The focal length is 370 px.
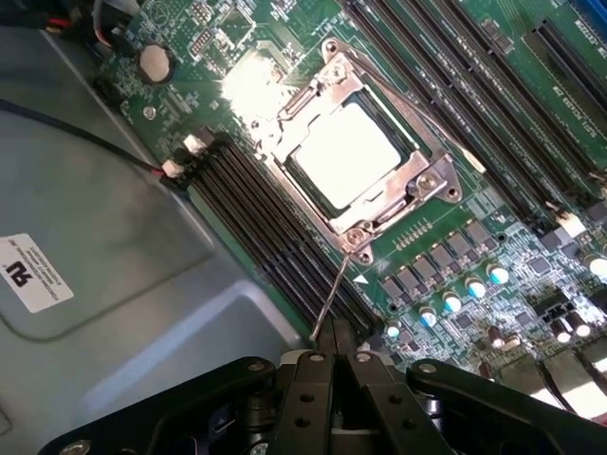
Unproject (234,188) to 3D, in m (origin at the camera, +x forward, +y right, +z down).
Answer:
(0.215, -0.039, -0.025)

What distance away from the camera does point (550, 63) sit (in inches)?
6.25

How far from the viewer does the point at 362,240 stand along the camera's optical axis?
0.644ft

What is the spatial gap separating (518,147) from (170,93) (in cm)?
18.7

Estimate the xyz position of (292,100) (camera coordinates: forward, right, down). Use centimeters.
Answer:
(19.1, -0.5, -6.8)

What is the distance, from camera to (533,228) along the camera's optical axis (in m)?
0.16

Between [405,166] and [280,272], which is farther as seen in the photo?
[280,272]

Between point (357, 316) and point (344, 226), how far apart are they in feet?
0.18

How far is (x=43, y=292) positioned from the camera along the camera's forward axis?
12.9 cm

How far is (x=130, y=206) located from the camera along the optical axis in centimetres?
19.1

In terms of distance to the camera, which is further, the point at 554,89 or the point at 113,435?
the point at 554,89

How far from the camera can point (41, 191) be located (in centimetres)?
15.5

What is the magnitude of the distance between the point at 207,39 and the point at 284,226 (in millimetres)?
111

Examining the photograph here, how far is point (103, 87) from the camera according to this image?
0.722 ft

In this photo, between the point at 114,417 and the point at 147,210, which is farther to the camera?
the point at 147,210

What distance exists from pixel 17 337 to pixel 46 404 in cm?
2.3

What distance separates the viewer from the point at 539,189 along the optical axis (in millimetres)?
168

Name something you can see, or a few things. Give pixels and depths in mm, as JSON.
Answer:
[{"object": "thin metal socket lever", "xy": [331, 295], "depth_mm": 212}, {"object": "green motherboard", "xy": [492, 134], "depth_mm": 169}, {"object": "metal load plate", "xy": [418, 186], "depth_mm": 181}, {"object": "cpu", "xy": [343, 155], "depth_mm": 187}]
